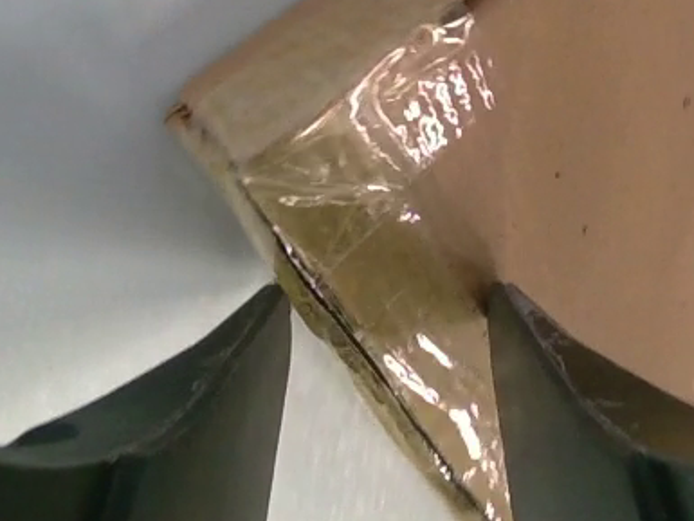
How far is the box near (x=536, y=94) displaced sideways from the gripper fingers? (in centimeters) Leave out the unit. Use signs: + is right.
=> 2.7
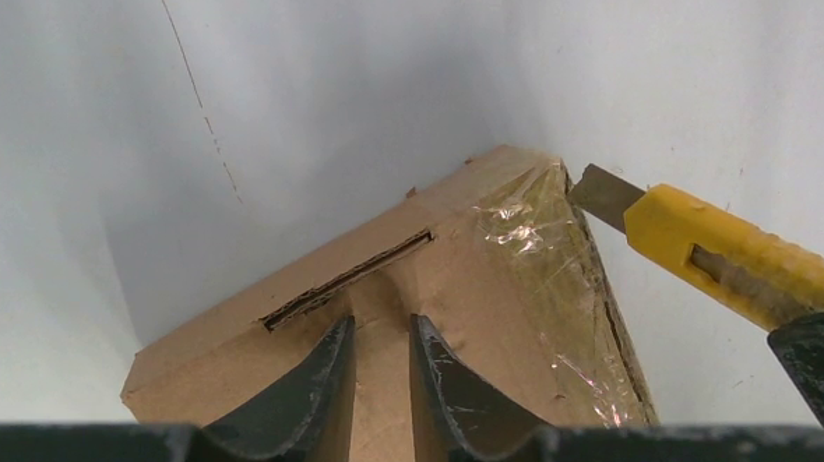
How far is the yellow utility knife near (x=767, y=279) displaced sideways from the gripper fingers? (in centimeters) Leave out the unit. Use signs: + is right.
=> 7.7
